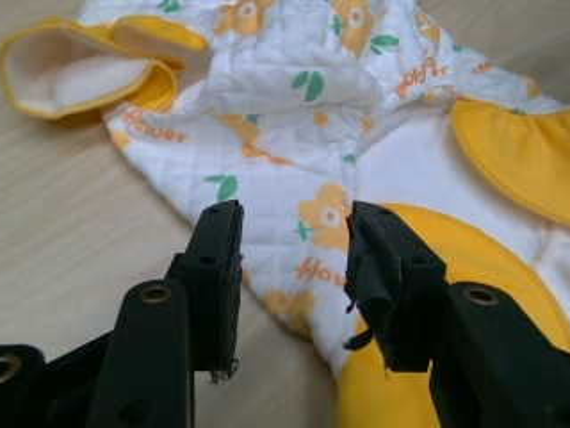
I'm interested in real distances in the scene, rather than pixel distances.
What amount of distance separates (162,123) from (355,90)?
3.30 inches

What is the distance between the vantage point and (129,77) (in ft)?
0.552

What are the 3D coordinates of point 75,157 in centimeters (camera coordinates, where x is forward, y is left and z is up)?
(16.4, 9.2, 2.5)

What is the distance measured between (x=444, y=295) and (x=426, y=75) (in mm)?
154

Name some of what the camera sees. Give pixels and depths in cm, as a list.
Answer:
- garment (314, 115): 16.9 cm

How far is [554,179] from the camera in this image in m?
0.180

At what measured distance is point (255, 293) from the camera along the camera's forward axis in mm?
140

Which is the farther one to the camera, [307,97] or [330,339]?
[307,97]

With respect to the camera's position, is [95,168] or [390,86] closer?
[95,168]

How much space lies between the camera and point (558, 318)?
14.1 centimetres

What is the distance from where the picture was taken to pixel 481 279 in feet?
0.478

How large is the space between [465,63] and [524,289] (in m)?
0.133

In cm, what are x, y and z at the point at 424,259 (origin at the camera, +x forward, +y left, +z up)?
(7.5, -2.6, -0.9)

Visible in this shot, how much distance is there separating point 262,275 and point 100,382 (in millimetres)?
93

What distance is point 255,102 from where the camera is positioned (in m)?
0.162

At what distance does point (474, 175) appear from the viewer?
0.181 m

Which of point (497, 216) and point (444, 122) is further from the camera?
point (444, 122)

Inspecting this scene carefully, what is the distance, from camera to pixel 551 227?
0.547ft
